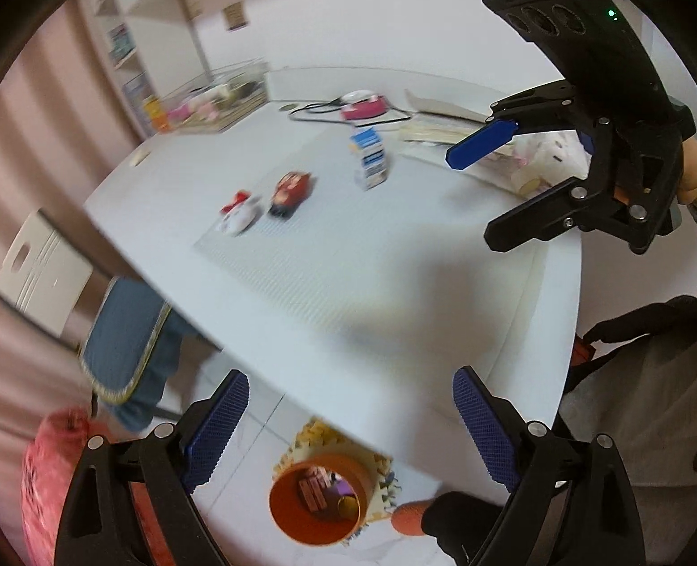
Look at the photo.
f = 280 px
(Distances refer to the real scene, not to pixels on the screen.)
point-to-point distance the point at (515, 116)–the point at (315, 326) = 251 mm
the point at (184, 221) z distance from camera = 404 mm
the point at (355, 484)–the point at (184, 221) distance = 624 mm
